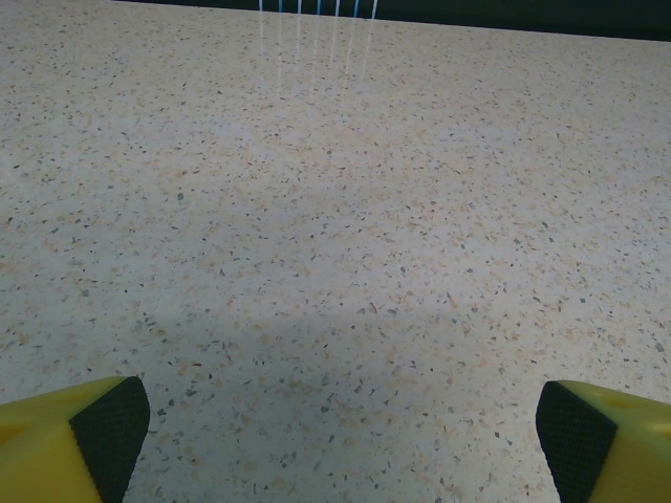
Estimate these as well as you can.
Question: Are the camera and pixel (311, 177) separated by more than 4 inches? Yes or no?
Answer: Yes

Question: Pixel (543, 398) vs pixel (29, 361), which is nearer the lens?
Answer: Pixel (543, 398)

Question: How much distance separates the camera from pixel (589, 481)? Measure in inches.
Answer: 2.9 inches

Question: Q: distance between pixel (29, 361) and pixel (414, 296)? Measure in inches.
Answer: 6.6 inches

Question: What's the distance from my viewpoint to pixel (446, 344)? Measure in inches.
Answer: 7.3 inches

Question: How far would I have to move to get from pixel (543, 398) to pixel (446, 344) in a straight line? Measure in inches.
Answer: 3.8 inches

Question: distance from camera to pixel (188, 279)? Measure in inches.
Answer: 7.6 inches

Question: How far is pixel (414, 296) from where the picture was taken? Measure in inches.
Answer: 7.9 inches

